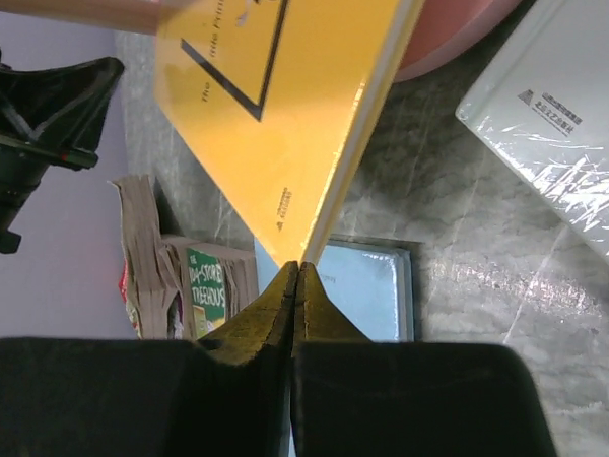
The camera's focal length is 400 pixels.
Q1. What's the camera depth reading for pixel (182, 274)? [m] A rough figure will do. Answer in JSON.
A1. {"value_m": 0.42}

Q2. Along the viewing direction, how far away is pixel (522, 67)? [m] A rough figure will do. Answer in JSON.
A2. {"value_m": 0.13}

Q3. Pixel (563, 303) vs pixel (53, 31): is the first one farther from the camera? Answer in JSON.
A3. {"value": false}

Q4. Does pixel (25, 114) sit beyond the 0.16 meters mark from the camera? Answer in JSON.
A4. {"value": true}

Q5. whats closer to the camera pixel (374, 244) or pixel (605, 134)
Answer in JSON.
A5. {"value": "pixel (605, 134)"}

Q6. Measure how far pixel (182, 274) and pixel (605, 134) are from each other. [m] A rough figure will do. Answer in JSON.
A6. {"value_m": 0.39}

